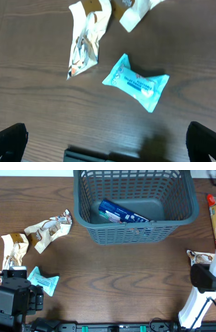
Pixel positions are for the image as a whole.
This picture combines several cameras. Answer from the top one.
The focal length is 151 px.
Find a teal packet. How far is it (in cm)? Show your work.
Position in the image: (135, 82)
Endpoints: (111, 70), (160, 94)
Apparent size = sqrt((160 - 111)^2 + (94 - 70)^2) = 55 px
True size: about 11.7 cm
Depth = focal length * true size / apparent size = 151 * 11.7 / 55 = 32.1 cm
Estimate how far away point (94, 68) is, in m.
0.40
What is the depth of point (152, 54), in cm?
35.7
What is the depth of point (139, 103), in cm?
34.7
